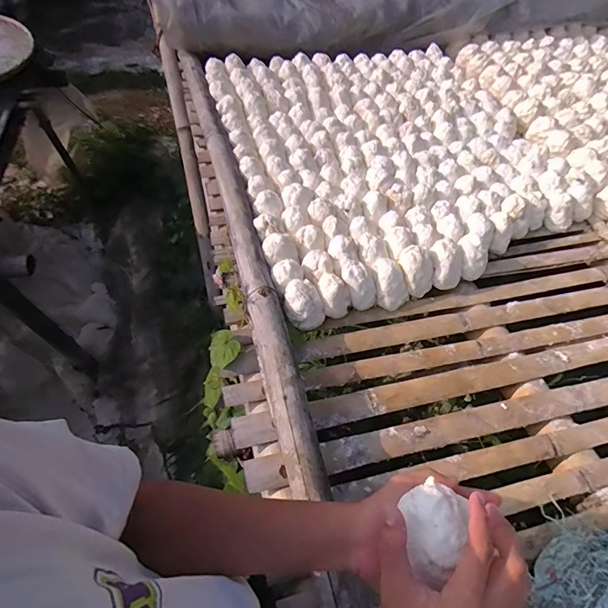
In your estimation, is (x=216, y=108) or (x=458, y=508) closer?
(x=458, y=508)

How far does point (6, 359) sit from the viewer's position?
4.116ft

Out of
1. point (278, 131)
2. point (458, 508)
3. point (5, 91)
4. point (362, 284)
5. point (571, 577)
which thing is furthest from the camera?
point (5, 91)

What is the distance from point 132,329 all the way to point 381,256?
1.101 m

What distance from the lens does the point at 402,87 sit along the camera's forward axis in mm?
1208

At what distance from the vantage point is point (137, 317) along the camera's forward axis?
1568 mm

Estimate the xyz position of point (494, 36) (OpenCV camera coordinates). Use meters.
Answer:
(0.686, -0.963, 1.415)

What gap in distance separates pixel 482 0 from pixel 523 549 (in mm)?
1596

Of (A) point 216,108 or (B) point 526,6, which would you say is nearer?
(A) point 216,108

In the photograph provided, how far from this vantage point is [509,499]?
0.636 meters

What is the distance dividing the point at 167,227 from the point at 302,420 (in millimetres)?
1359

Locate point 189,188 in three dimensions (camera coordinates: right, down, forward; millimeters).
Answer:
(-428, -430, 1465)

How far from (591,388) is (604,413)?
48 mm

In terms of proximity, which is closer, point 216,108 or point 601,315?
point 601,315

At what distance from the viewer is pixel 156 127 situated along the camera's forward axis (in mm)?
2282

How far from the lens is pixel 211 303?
4.988ft

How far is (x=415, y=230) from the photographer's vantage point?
88.7 centimetres

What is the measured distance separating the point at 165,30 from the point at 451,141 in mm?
927

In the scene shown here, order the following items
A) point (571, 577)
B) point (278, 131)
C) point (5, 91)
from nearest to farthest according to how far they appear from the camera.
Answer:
point (571, 577) → point (278, 131) → point (5, 91)

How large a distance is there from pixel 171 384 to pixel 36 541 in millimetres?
1295

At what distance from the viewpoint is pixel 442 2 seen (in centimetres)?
135.0

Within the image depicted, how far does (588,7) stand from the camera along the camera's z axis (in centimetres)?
143.6

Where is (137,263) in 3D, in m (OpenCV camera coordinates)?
(-0.714, -0.175, 1.684)
